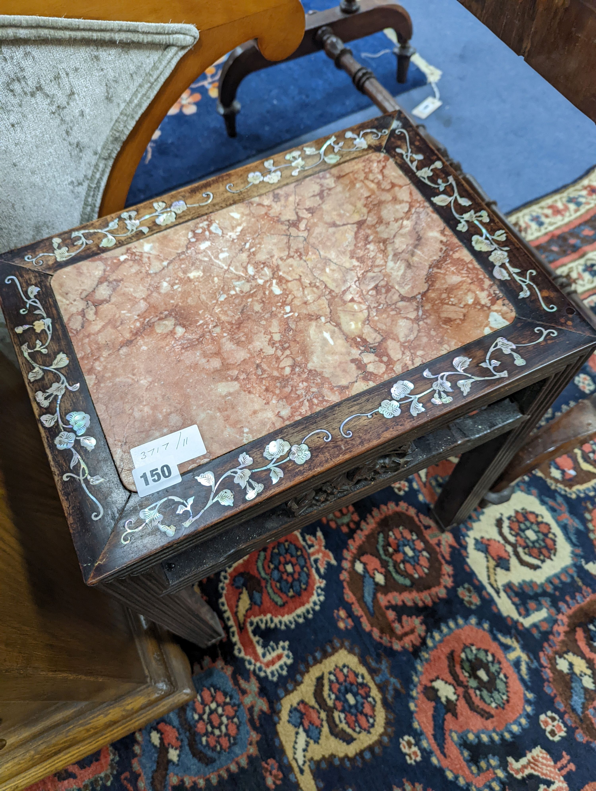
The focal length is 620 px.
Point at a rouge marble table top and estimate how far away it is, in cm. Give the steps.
Pixel: (271, 308)
Edges: (81, 365), (467, 251)
Apparent size = √((467 - 81)² + (365 - 251)²) = 402 px
Actual size ≈ 37.6 cm
Depth = focal length × actual size / apparent size = 620 × 37.6 / 402 = 58.0 cm
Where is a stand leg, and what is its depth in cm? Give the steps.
Pixel: (495, 453)
Edges: (437, 523), (581, 358)
Apparent size = √((581 - 437)² + (523 - 358)²) = 219 px
Actual size ≈ 24.2 cm
Depth = focal length × actual size / apparent size = 620 × 24.2 / 219 = 68.5 cm
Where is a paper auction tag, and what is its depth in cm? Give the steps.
Pixel: (170, 448)
Edges: (132, 457), (202, 440)
Apparent size = √((202 - 132)² + (457 - 440)²) = 72 px
Actual size ≈ 6.0 cm
Depth = focal length × actual size / apparent size = 620 × 6.0 / 72 = 51.7 cm
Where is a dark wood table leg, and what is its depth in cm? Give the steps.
Pixel: (169, 607)
Edges: (114, 580), (222, 634)
Apparent size = √((222 - 114)² + (634 - 580)²) = 121 px
Actual size ≈ 11.7 cm
Depth = focal length × actual size / apparent size = 620 × 11.7 / 121 = 60.0 cm
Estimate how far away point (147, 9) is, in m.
0.691
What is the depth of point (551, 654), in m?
0.728
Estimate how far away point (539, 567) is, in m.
0.775
